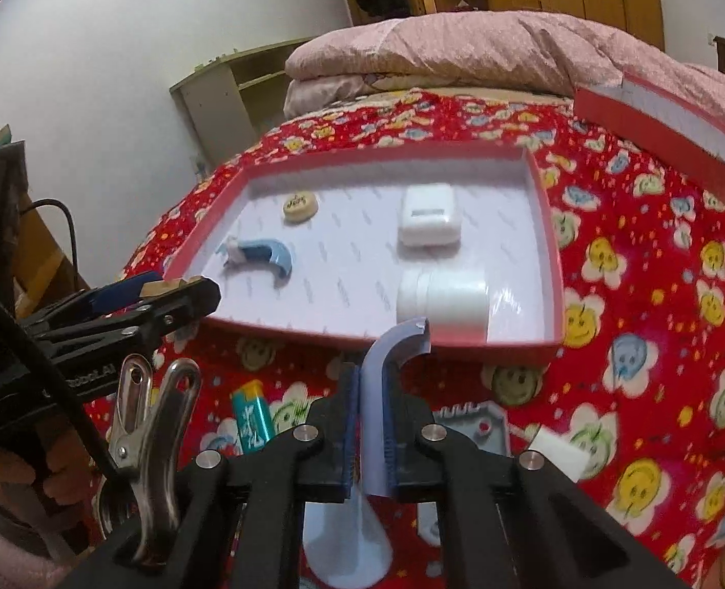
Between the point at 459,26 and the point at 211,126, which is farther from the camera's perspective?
the point at 211,126

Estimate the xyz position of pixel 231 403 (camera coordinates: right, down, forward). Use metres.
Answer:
(-0.084, 0.070, 0.182)

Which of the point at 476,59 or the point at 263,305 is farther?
the point at 476,59

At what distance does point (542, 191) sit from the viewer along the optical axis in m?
0.178

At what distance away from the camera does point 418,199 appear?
21.2 cm

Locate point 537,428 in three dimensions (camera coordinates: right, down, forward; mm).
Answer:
(87, 67, 130)

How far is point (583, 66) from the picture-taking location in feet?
1.342

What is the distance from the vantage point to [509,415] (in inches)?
5.45

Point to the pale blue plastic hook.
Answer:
[380, 408]

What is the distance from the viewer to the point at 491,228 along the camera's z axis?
20.6 cm

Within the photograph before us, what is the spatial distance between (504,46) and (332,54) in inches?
17.23

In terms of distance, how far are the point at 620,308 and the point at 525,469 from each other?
149mm

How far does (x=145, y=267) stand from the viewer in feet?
0.999

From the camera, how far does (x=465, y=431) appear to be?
13.1 cm

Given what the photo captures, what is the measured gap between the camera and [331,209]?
0.867ft

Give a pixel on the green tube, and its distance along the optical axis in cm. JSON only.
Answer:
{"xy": [252, 418], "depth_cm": 16.2}

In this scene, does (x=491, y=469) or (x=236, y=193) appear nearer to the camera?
(x=491, y=469)

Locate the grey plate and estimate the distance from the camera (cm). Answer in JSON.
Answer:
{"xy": [475, 421], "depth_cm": 13.0}

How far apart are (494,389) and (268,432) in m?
0.123

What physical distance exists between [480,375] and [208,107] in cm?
159.4
